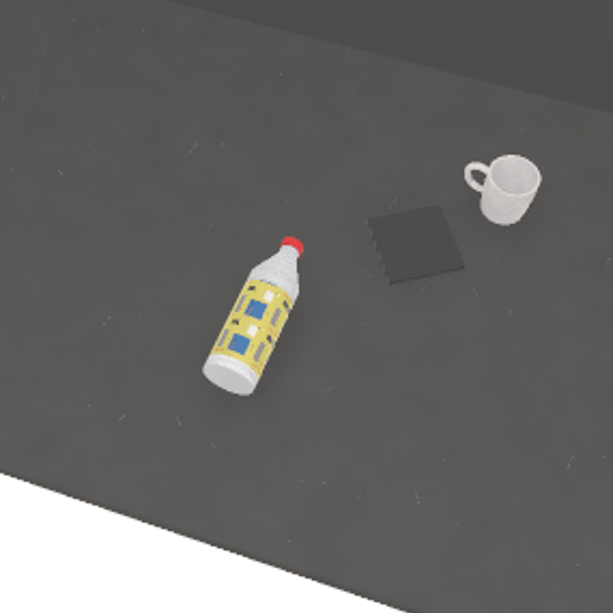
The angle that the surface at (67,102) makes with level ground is 0°.
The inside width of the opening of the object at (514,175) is 0.06 m.
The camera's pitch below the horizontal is 60°.
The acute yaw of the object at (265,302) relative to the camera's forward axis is 17°.
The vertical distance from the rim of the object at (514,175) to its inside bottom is 0.07 m.
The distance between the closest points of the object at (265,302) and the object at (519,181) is 0.26 m.
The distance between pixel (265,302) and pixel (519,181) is 0.43 m.
